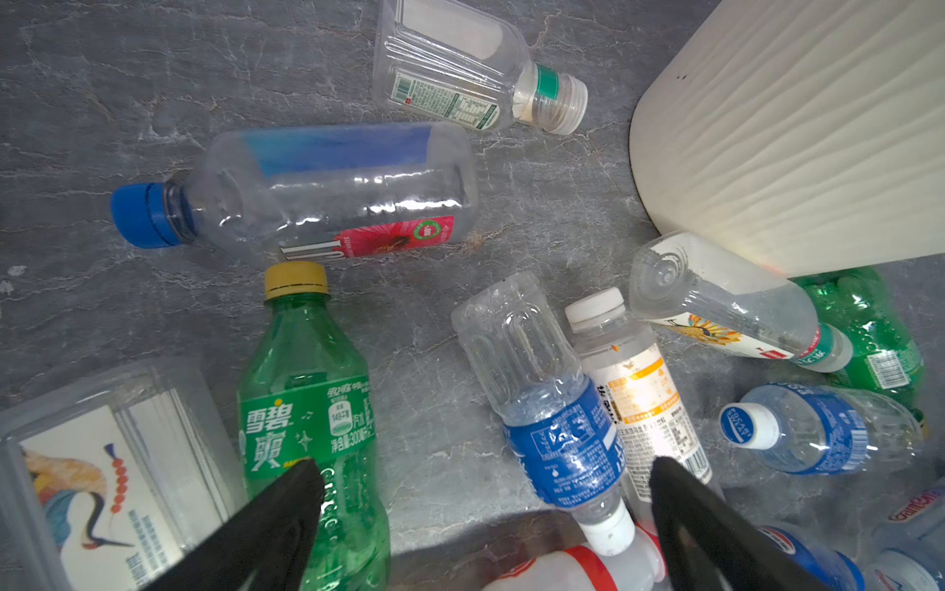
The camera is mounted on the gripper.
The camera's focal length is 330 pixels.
Q1. How broad is the blue-labelled bottle at x=562, y=438? (in centimetres) Roughly is fine.
A1. About 6 cm.

Q2. How big is the blue-labelled bottle at x=562, y=438 along its longest side? (in centimetres) Roughly is fine.
A2. About 16 cm.

Q3. How far is the green Sprite bottle at x=306, y=411 located from the blue-labelled bottle at x=562, y=438? (in centimetres) Roughly is fine.
A3. About 13 cm.

